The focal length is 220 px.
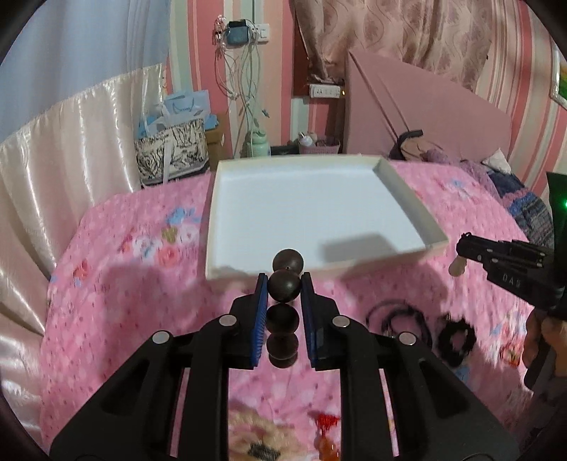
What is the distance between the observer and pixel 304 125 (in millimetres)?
1009

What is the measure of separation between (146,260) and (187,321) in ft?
0.343

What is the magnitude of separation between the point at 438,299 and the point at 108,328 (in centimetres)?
41.7

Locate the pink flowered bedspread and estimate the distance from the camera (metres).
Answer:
(117,291), 0.212 metres

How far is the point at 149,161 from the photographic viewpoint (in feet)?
1.709

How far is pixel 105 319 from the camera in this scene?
0.182 m

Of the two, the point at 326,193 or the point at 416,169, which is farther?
the point at 416,169

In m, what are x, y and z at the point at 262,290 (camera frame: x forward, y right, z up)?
(0.104, -0.010, -0.031)

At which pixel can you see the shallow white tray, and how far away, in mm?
(404,209), 345 mm

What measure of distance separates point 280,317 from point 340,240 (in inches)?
8.16

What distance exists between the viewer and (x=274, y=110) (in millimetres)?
921

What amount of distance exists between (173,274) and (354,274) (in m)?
0.224

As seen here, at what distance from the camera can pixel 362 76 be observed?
76.6cm

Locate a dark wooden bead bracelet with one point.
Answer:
(284, 286)

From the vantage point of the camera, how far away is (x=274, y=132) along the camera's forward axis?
100.0 cm

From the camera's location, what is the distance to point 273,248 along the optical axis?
284 millimetres

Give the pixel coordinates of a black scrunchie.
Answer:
[457, 337]

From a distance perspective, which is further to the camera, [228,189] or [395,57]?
[395,57]

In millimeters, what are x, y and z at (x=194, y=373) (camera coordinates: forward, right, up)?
(47, -25, -41)

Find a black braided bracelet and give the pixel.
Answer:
[400,319]

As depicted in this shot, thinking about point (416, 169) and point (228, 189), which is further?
point (416, 169)

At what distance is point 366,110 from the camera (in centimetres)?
85.8
